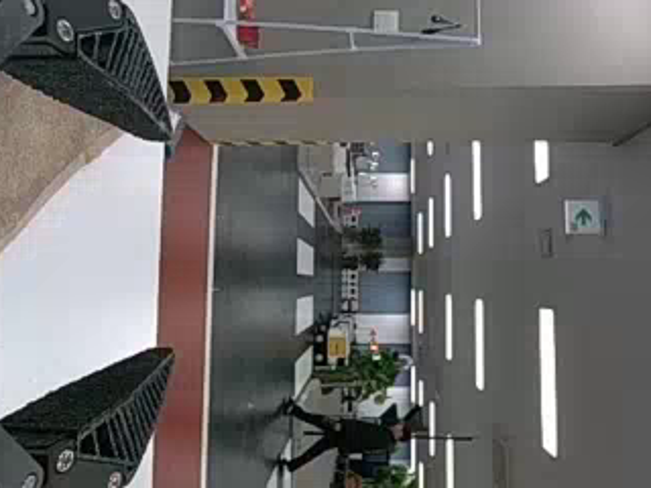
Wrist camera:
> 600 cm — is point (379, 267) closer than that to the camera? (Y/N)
N.
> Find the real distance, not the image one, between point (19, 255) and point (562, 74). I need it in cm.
233.0 cm.
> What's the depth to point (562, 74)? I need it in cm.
205.1 cm.
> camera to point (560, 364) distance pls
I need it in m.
3.598 m.
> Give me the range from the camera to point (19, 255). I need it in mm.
367 mm.
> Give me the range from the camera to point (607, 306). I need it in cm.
288.8 cm.
